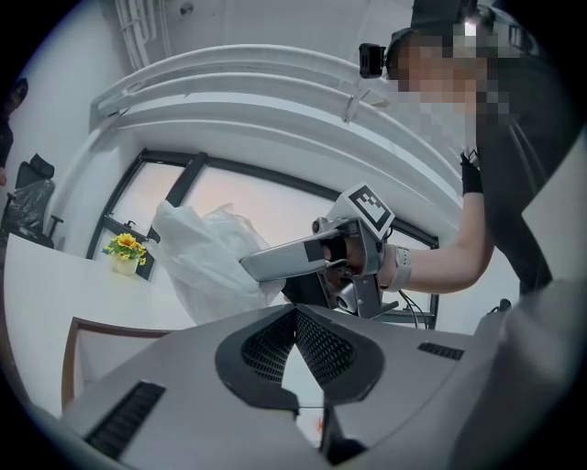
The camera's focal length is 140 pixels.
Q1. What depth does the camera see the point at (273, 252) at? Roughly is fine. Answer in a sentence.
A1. Looking through the camera, the point at (273, 252) is about 14 cm away.

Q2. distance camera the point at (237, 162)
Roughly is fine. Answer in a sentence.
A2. Relative to the camera, the point at (237, 162) sits at a depth of 106 cm.

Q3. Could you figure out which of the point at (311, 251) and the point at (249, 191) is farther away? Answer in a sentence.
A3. Checking the point at (311, 251) against the point at (249, 191), the farther from the camera turns out to be the point at (249, 191).

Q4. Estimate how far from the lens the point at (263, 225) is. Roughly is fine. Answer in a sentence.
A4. The range from the camera to the point at (263, 225) is 98 cm.

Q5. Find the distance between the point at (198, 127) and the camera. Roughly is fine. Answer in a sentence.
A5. The camera's distance to the point at (198, 127) comes out to 79 cm.

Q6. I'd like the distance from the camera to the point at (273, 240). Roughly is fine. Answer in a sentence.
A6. The estimated depth of the point at (273, 240) from the camera is 96 cm.

